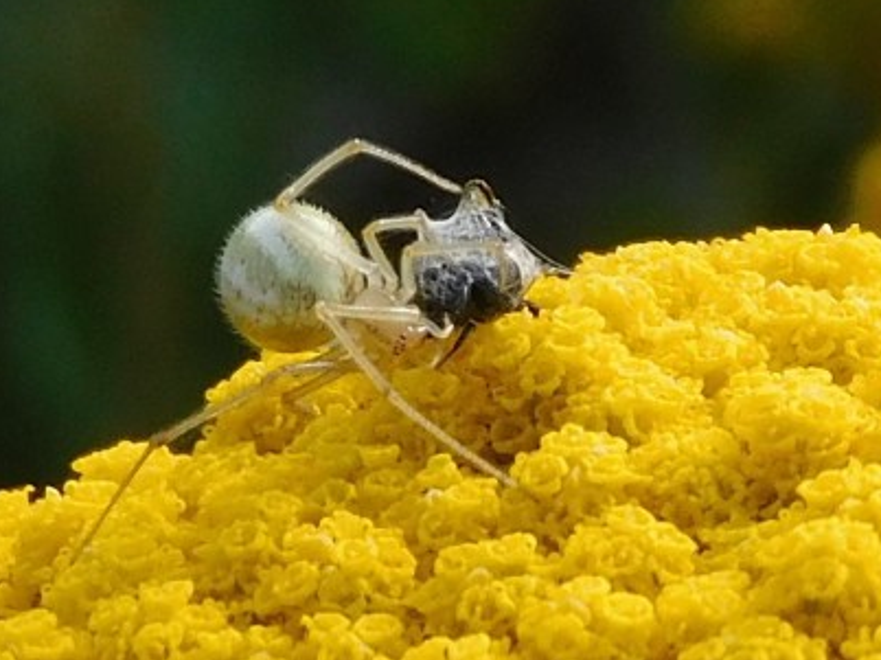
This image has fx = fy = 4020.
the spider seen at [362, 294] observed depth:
8.8cm
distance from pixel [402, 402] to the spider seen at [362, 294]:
0.7cm
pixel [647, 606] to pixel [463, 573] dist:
0.4cm
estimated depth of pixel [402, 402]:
8.2cm
